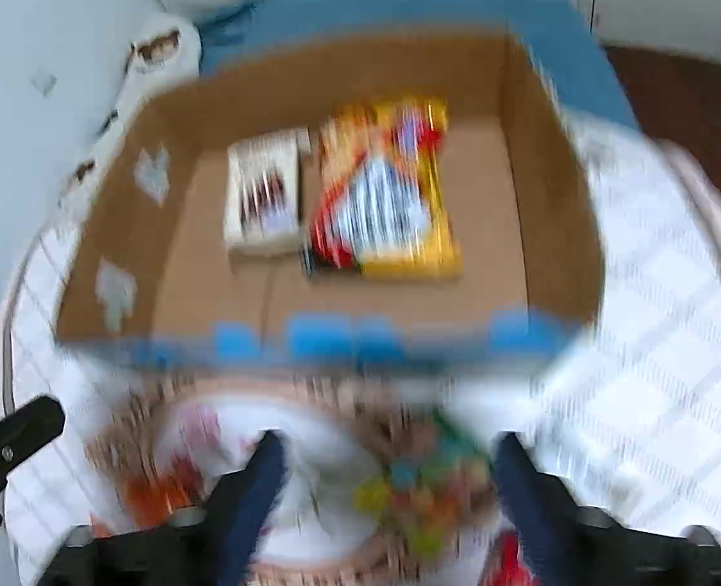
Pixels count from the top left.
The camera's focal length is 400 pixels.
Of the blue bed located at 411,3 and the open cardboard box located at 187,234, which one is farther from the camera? The blue bed
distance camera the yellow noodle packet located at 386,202 ~25.2 centimeters
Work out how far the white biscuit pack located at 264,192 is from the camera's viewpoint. ~28.6 centimeters
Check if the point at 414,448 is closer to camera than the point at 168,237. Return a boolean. True
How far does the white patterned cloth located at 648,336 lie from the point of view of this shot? ~20.7 centimeters
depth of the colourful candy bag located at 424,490 ~22.0 centimeters
